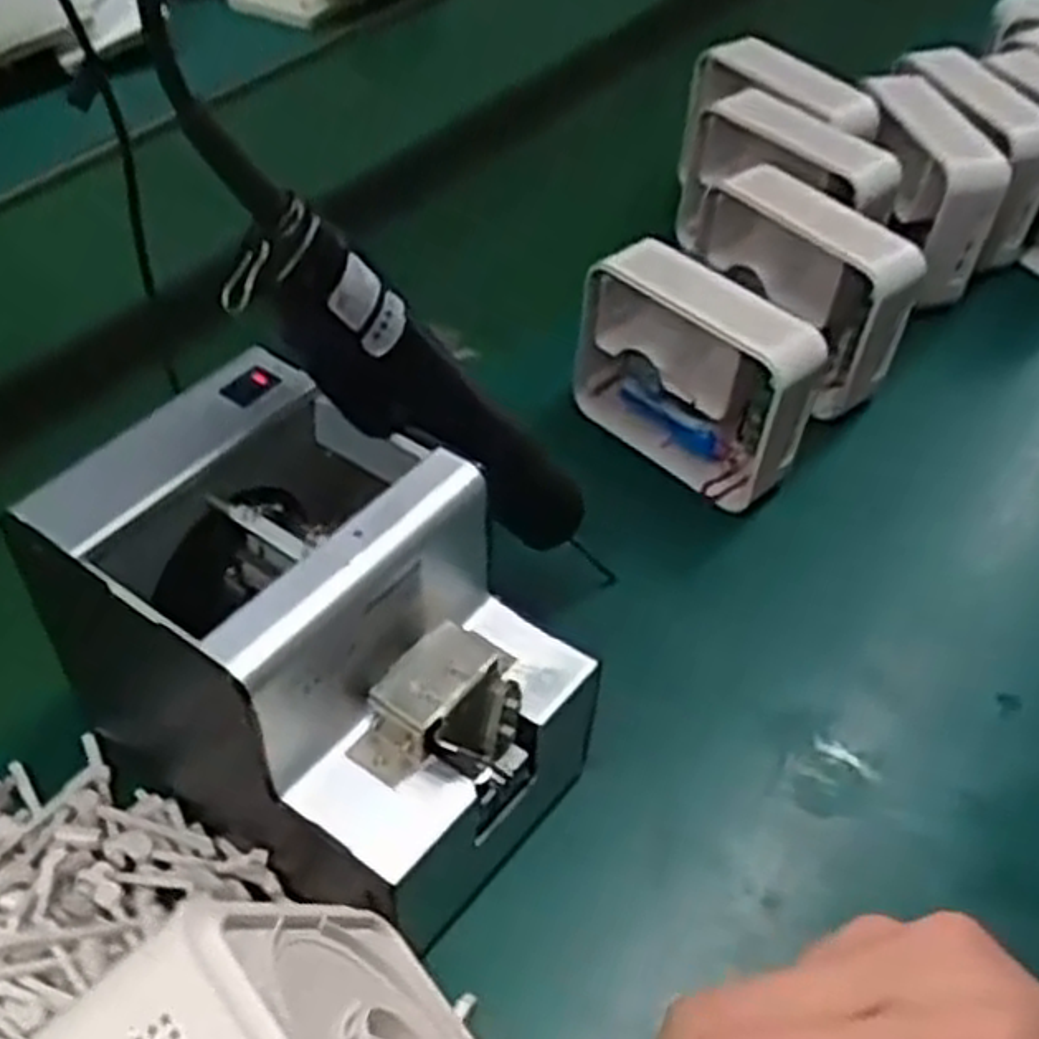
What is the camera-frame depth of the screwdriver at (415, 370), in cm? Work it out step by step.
Edge pixels: (246, 241), (613, 576)
Physical span parallel to the image plane: about 19.2 cm
Span in pixels = sqrt((613 - 246)^2 + (576 - 241)^2) = 497 px
Focal length: about 1100 px
Distance from the camera = focal length * physical span / span in pixels = 1100 * 19.2 / 497 = 42.5 cm
